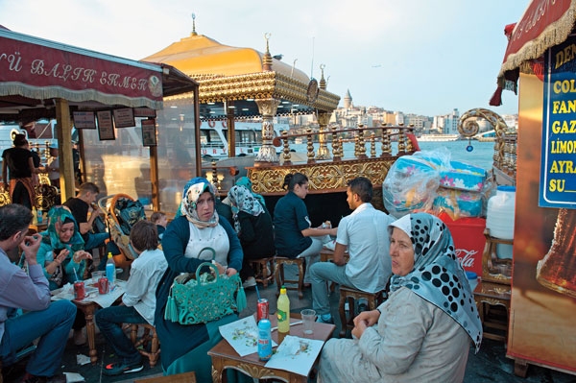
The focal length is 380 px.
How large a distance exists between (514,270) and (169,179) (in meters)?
6.66

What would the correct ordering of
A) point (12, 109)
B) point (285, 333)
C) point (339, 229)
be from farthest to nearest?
point (12, 109) > point (339, 229) > point (285, 333)

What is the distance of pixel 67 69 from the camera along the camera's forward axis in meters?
4.96

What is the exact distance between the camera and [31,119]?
9531 mm

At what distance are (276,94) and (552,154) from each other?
6904 mm

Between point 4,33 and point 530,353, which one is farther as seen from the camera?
point 4,33

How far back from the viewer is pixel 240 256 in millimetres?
3225

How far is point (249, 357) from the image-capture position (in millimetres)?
2262

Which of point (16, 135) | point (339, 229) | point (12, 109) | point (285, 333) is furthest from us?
point (12, 109)

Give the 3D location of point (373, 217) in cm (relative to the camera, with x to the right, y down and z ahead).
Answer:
(84, 25, 369)

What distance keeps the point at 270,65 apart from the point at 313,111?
5.63 meters

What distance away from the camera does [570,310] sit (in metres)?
2.90

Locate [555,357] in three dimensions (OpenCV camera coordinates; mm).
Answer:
(2105, 1307, 2969)

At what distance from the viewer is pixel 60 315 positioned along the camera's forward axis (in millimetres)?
2998

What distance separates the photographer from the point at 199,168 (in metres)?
7.80

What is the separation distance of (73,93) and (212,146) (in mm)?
21238

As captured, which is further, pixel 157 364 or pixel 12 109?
pixel 12 109

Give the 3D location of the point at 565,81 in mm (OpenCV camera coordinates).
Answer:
(2027, -805, 2750)

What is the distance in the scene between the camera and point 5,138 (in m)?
20.8

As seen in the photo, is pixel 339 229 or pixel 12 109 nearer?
pixel 339 229

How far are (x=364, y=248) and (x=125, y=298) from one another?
2205 millimetres

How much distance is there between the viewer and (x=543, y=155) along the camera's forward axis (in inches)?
114

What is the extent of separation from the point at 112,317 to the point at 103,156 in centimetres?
653
